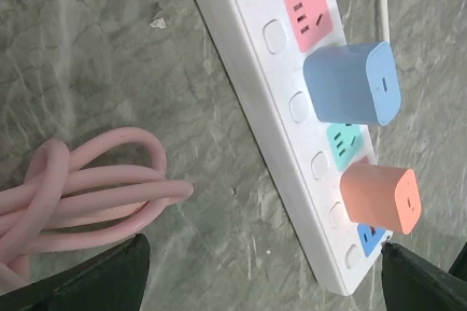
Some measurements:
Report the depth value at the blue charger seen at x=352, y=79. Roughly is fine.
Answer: roughly 22cm
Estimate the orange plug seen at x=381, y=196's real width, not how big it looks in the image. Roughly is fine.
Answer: roughly 5cm
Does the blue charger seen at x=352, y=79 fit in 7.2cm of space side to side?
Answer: yes
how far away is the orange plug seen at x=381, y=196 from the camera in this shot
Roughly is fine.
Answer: roughly 27cm
